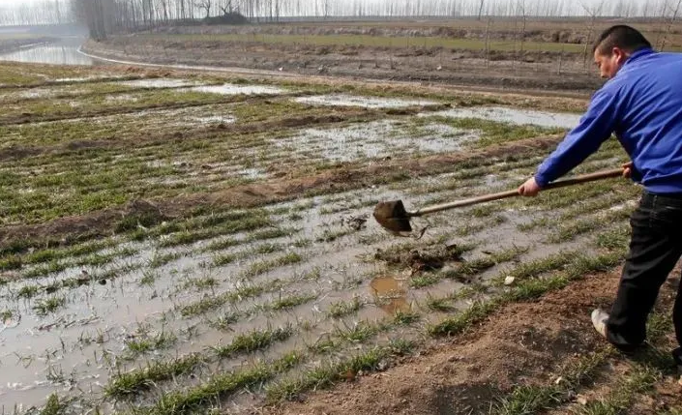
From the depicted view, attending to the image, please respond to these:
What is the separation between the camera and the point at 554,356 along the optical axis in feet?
14.6

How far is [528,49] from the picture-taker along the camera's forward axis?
3940 centimetres

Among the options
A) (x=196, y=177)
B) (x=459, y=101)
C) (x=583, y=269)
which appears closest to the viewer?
(x=583, y=269)

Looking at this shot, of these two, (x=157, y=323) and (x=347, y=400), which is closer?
(x=347, y=400)

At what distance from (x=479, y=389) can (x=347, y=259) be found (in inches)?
113

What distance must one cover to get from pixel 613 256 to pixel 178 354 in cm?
502

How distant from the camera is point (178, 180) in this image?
9.75m

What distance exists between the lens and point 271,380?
13.7 ft

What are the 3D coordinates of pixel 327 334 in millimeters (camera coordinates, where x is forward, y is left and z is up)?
(4911, 133, -1148)

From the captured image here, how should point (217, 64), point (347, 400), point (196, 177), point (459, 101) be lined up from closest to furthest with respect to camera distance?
1. point (347, 400)
2. point (196, 177)
3. point (459, 101)
4. point (217, 64)

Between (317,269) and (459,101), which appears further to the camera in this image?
(459,101)

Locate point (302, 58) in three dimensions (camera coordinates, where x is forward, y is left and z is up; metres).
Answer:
(43.77, 3.23, 12.13)

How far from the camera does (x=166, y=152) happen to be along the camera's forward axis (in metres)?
12.0

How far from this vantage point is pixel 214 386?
399 cm

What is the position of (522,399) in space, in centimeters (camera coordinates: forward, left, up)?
(393, -126, -134)

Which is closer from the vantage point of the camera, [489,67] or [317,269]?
[317,269]

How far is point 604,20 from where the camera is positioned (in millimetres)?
61605

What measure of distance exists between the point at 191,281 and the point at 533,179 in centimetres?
369

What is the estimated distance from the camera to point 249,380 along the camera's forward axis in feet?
13.5

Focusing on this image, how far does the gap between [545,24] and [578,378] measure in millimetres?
65308

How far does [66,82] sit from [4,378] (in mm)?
25372

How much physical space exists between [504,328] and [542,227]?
3348 mm

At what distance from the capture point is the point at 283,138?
13.8 metres
